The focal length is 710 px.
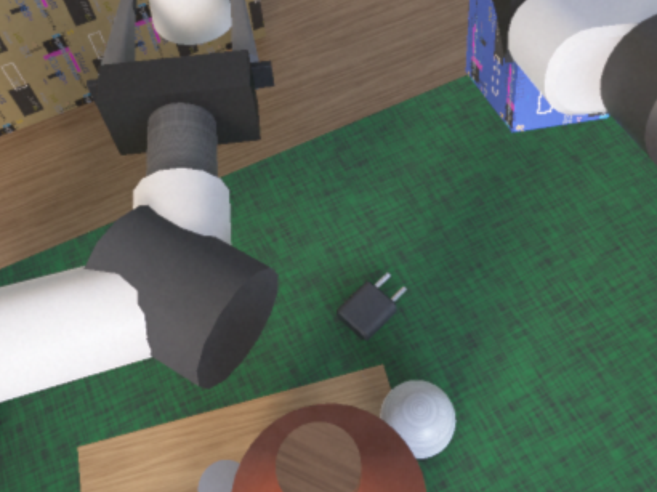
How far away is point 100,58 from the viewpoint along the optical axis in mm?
1502

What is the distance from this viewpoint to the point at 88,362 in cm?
38.5

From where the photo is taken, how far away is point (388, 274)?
61.6 centimetres

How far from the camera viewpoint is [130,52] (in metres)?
0.518

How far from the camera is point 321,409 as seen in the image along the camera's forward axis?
1.074 feet

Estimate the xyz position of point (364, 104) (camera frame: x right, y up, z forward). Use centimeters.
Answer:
(8.0, 31.3, 155.6)

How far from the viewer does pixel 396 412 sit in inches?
20.40

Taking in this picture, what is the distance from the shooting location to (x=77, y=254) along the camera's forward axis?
0.652 metres

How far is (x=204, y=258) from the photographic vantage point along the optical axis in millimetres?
389

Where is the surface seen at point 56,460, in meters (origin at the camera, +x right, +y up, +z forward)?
(-0.214, -0.169, 0.565)

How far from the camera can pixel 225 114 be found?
0.483m

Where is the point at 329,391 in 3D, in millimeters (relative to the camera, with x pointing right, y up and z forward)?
(1, -119, 580)
